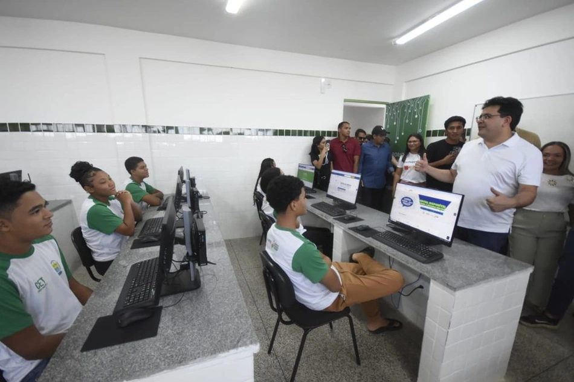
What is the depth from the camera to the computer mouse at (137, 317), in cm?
98.4
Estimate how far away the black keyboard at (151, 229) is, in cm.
208.8
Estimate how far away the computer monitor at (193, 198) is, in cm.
226.2
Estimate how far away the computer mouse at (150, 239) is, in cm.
181.4
